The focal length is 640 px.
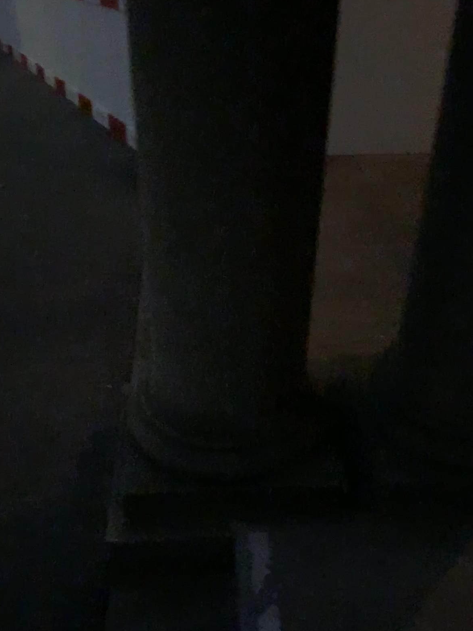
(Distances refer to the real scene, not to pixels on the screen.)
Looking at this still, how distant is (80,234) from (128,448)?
7.31 feet

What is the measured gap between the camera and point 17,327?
9.20 ft

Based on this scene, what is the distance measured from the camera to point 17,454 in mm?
2099

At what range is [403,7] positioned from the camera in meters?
3.72

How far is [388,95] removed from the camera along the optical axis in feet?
13.0

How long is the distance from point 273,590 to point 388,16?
3344 millimetres

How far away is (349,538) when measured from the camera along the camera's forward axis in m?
1.60

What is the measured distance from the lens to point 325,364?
2.07m

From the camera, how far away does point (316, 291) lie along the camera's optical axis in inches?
104

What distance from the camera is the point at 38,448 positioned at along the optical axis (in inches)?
83.6

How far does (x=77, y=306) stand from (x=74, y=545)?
1400mm

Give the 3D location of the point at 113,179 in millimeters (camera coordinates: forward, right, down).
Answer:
(4568, -878, -970)

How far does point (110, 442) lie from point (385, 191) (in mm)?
2195

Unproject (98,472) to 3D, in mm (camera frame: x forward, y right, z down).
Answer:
(2014, -439, 500)

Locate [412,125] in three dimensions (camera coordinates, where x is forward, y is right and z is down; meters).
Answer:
(4.05, 1.10, -1.18)

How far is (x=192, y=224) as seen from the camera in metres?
1.33

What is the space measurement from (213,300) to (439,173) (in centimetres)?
57
